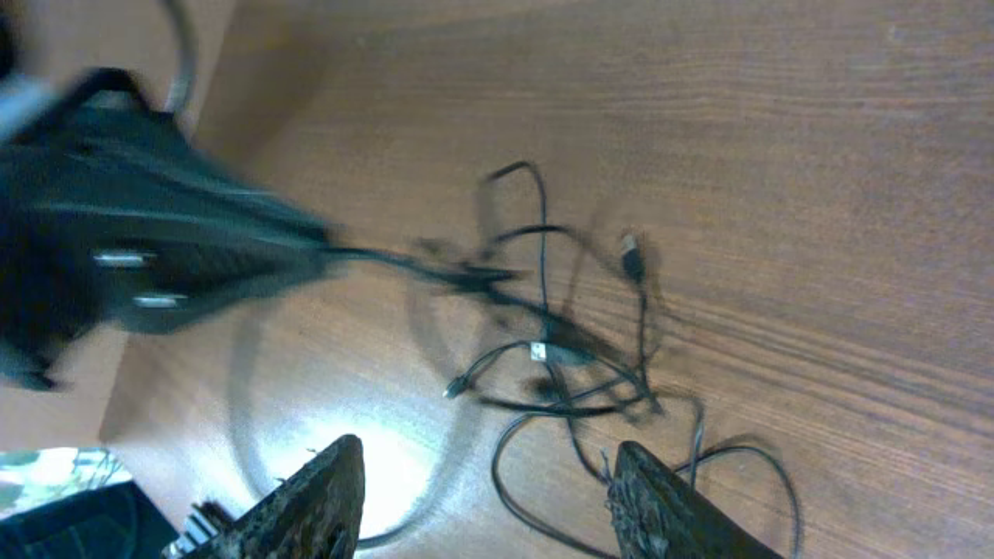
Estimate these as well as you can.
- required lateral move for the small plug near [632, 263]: Right.
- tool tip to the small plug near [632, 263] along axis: 266 mm.
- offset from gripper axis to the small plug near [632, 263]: Right by 100 mm / down by 70 mm.
